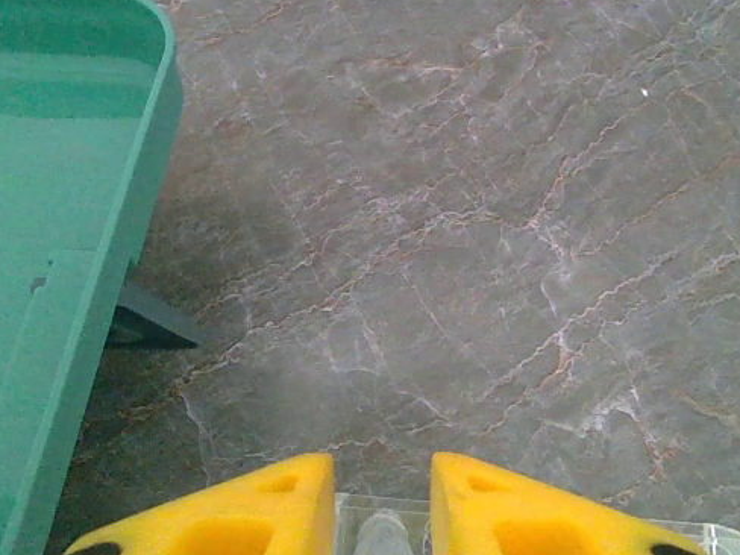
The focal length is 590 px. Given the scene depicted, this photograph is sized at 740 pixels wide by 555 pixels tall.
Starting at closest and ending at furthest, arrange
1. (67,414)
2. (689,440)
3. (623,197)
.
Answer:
(67,414), (689,440), (623,197)

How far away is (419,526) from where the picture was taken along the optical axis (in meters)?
0.200

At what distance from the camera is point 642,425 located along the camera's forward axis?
210 mm

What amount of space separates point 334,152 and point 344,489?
127 mm

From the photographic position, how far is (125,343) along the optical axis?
7.94 inches

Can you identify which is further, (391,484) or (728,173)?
(728,173)

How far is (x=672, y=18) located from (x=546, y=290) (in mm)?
133

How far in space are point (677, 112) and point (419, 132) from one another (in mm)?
106

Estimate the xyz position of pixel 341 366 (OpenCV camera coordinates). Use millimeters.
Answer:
(-10, 32, 218)

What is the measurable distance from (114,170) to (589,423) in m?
0.175

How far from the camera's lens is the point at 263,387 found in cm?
21.7

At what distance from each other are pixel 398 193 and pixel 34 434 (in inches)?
5.99

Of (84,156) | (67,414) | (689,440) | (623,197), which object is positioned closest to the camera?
(67,414)

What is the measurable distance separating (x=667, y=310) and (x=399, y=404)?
0.347 ft

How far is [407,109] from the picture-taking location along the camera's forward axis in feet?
0.785

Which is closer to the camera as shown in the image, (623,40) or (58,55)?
(58,55)

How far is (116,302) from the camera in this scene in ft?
0.427

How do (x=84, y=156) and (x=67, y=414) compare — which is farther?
(x=84, y=156)

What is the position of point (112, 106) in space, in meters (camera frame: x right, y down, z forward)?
(-0.074, -0.049, 0.170)

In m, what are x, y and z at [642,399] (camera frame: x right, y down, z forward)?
(0.098, 0.044, 0.212)

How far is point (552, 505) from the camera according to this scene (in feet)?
0.238

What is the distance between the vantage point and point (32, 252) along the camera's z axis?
0.493ft

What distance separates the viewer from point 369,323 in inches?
8.69
